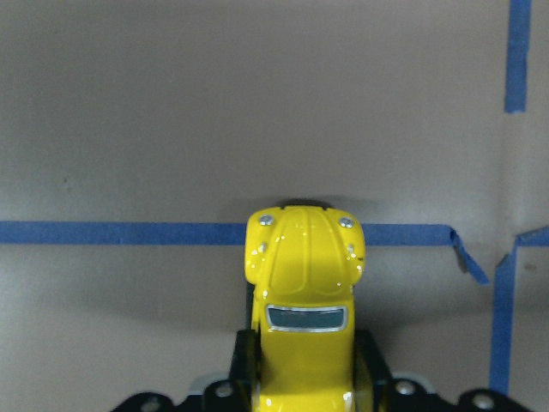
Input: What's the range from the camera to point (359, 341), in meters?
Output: Looks like 0.146 meters.
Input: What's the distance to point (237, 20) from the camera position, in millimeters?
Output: It's 175 millimeters away.
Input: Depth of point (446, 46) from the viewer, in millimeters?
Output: Approximately 180 millimeters.
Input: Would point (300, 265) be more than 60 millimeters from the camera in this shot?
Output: Yes
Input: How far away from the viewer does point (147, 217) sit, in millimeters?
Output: 179 millimeters or so.
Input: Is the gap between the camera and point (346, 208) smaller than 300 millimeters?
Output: Yes
